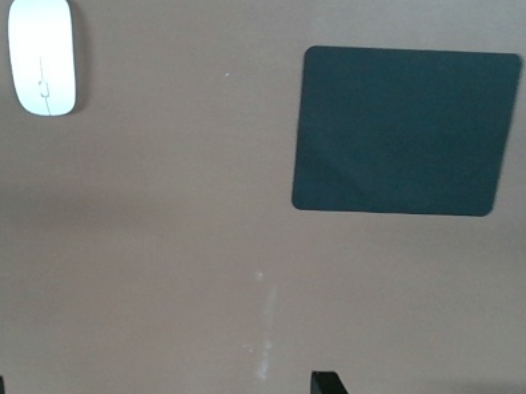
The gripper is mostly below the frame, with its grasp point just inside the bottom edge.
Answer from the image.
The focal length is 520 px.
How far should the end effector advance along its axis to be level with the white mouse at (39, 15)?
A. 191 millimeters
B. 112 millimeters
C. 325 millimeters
C.
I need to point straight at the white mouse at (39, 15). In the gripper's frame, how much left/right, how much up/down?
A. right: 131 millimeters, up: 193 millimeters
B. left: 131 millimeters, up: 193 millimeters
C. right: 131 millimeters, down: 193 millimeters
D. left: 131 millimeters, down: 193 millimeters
B.
